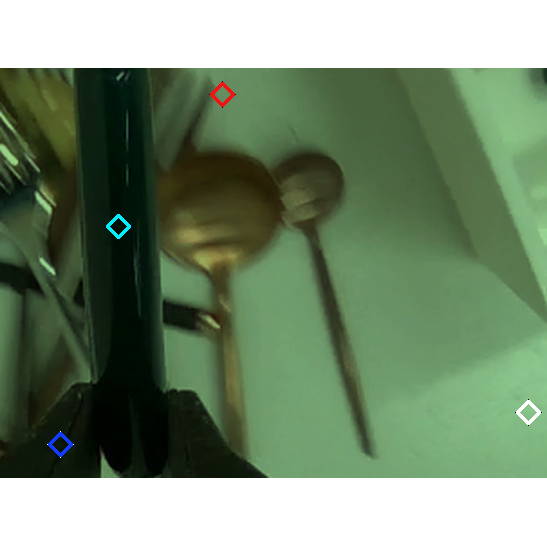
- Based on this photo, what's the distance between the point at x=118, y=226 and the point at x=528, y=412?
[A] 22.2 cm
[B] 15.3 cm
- [A]
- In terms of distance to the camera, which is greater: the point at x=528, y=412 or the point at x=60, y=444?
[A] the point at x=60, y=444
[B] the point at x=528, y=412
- [B]
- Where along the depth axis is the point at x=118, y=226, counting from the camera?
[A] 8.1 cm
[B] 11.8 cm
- [B]
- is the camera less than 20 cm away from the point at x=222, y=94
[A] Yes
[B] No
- [B]
